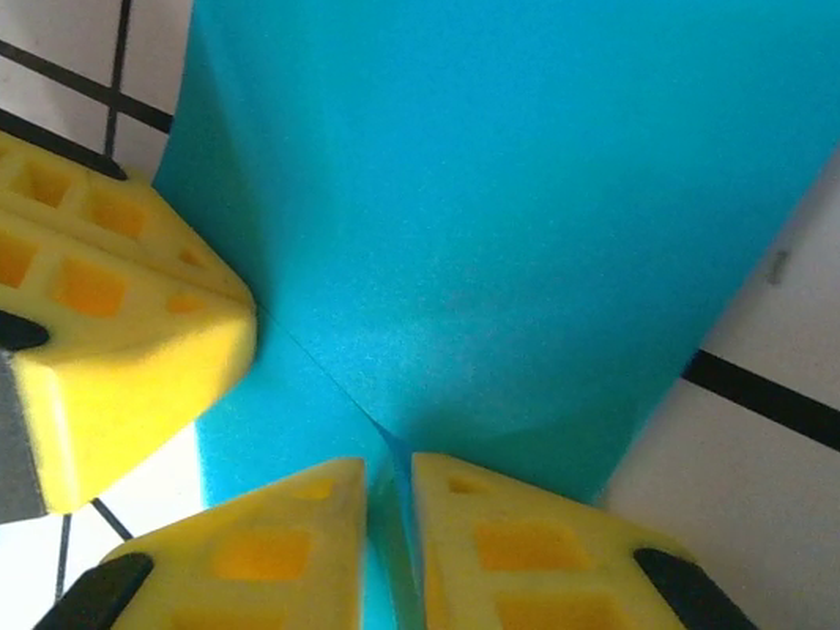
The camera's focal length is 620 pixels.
My fingers vs the teal paper sheet located at column 505, row 122: how far apart, left to right? Measure in millimeters.
15 to the right

how far is the teal paper sheet located at column 505, row 122 in front of gripper along the direction its pointing
Measure in millimeters.
12

